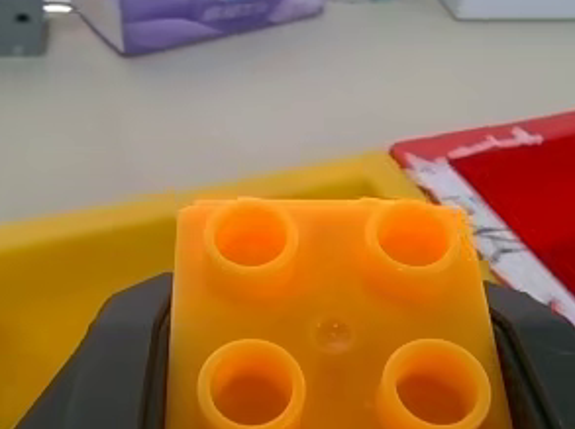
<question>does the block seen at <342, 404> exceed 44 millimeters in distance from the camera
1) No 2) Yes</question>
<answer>2</answer>
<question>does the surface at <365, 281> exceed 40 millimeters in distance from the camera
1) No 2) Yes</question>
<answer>2</answer>
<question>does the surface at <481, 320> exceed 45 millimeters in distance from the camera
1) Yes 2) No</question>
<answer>1</answer>
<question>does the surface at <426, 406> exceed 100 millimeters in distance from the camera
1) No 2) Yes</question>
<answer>1</answer>
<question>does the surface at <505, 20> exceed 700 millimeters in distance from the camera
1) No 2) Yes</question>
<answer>1</answer>
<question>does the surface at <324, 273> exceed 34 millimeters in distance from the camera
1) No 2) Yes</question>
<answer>2</answer>
